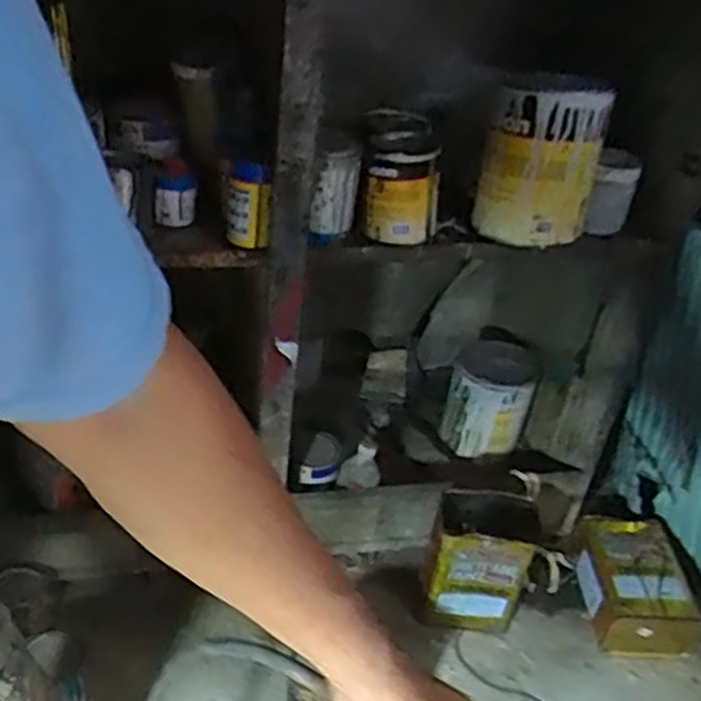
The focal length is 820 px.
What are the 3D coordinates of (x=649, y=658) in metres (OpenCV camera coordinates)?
(0.522, 0.539, 1.423)

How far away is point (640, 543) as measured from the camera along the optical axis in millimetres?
1534

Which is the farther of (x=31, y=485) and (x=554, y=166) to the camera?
(x=31, y=485)

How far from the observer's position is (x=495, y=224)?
125.6 centimetres

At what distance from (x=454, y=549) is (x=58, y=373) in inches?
43.54

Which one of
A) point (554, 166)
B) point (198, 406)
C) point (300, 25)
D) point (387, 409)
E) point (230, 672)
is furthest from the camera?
point (387, 409)

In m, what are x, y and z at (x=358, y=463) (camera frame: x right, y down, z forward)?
(0.013, 0.203, 1.462)

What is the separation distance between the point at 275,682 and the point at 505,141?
0.895 m

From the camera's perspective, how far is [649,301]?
1348 millimetres

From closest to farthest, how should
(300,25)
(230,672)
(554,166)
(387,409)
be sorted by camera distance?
(300,25), (554,166), (230,672), (387,409)

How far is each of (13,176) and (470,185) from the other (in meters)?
1.258

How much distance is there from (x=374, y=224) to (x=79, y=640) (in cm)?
79.8

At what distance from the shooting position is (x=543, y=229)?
1.224 m

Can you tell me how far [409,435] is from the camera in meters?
1.759

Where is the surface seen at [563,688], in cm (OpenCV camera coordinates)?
(36.3, 57.7, 137.1)

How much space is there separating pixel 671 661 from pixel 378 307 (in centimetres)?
97.1

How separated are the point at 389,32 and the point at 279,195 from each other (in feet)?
1.321

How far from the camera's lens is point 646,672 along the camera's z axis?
1407mm

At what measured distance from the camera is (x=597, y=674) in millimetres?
1405

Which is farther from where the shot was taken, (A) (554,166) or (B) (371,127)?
(B) (371,127)

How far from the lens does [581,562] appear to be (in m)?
1.510

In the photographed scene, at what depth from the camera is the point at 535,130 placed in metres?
1.191
